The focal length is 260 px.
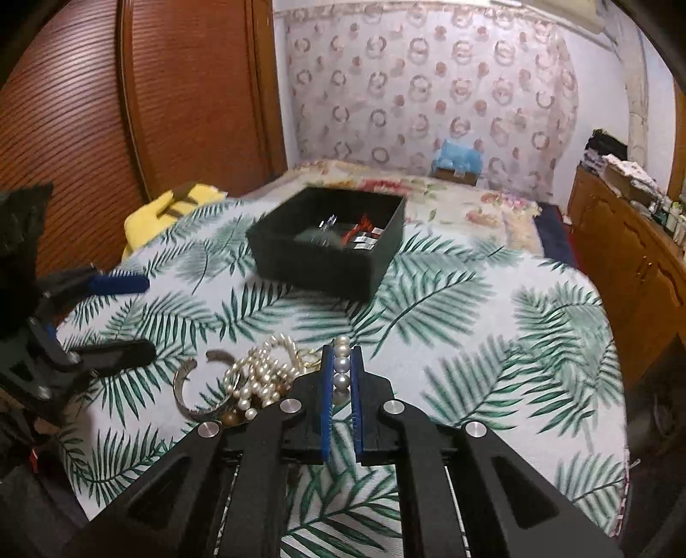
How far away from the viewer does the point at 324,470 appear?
0.439ft

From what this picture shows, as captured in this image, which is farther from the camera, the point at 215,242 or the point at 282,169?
the point at 282,169

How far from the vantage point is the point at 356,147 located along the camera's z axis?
1.968 meters

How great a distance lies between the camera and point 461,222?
0.924 metres

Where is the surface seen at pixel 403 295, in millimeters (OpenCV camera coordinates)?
(57, 6, 242)

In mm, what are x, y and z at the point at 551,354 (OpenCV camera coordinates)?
(184, 57, 173)

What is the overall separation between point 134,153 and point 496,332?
1.103 metres

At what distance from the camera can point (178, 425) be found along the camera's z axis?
152 mm

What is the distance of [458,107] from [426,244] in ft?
6.140

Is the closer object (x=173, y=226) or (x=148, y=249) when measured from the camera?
(x=148, y=249)

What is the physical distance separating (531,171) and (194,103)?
2140 mm

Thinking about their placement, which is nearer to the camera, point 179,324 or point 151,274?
point 179,324

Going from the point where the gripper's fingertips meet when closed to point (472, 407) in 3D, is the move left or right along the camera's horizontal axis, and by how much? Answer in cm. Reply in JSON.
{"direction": "right", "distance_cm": 9.0}

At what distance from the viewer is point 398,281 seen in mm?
256

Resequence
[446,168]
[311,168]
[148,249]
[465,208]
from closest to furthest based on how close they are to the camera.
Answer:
[148,249], [465,208], [311,168], [446,168]

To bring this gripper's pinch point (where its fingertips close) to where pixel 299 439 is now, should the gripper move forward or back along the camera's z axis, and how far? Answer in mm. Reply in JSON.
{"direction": "back", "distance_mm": 60}

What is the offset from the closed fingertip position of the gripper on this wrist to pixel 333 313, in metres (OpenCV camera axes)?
(-0.008, -0.015, 0.102)

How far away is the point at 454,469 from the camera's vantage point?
62 mm

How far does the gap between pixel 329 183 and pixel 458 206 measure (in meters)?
0.620

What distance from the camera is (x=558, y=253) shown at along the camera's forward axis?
746 mm

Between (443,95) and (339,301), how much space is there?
6.556ft

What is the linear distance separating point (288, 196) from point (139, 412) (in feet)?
3.497

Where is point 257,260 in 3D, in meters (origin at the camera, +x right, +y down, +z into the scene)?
(-0.086, -0.030, 0.259)

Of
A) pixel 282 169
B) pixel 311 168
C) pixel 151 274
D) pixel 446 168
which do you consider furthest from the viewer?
pixel 282 169

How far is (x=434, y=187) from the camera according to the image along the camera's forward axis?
117.8cm

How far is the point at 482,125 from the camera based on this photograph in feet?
4.783

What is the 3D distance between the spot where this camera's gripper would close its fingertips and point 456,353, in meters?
0.108
